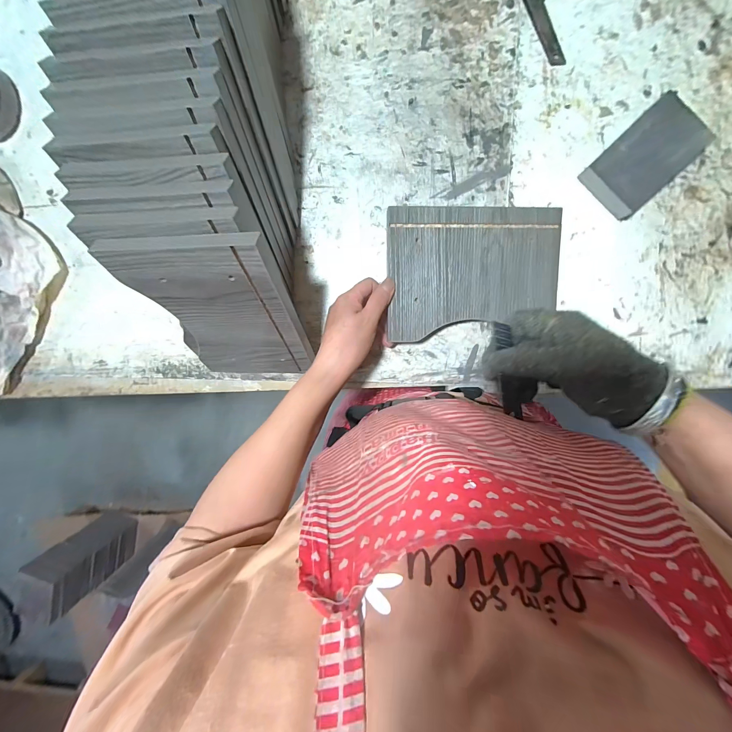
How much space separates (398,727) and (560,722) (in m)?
0.056

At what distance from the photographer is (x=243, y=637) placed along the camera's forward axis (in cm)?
13.3

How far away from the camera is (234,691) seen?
0.388 ft

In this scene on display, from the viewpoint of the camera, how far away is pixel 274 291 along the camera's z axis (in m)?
0.274

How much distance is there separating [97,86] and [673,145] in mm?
526

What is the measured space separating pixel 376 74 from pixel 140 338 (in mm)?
449

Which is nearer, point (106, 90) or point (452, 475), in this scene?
point (452, 475)

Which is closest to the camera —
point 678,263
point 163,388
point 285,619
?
point 285,619

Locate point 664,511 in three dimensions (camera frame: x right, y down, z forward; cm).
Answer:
(15.6, 7.6, 16.2)

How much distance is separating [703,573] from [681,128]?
415 mm

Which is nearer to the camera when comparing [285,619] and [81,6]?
[285,619]

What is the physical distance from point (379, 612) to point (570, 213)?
1.413ft

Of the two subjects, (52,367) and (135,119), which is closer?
(135,119)

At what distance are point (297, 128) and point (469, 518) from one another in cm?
43.7

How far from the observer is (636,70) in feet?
1.108

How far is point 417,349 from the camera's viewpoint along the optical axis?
0.386 meters

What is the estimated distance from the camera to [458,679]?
0.114m

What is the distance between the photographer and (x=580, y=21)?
33.8 cm

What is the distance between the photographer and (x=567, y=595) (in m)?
0.136

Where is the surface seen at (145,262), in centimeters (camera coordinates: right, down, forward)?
(-18.3, -8.6, 25.7)

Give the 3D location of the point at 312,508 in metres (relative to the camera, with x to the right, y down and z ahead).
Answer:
(-0.031, 0.084, 0.183)

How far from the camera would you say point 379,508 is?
16.3 cm

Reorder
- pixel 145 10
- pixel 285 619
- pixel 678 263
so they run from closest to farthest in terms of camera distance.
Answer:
pixel 285 619
pixel 145 10
pixel 678 263
